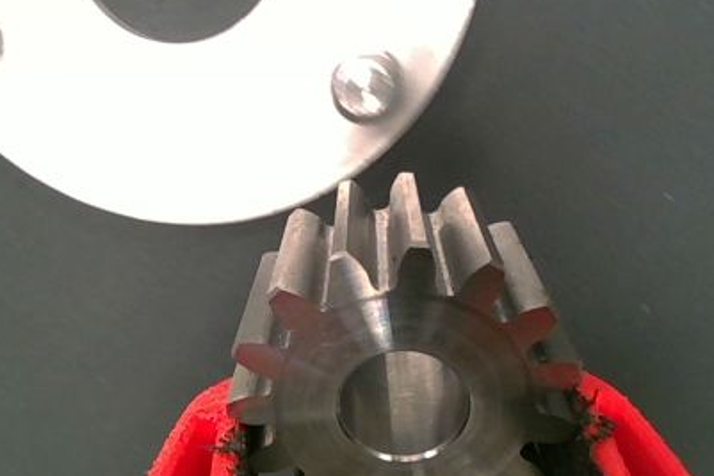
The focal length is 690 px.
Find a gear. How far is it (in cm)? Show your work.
Pixel: (401, 353)
Endpoints: (256, 425), (544, 292)
Apparent size = √((544 − 256)² + (425 − 292)²) = 317 px
Physical size ≈ 3.7 cm
Distance = focal length × physical size / apparent size = 690 × 3.7 / 317 = 8.1 cm
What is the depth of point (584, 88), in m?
0.163
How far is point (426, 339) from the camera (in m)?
0.076
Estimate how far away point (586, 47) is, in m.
0.161
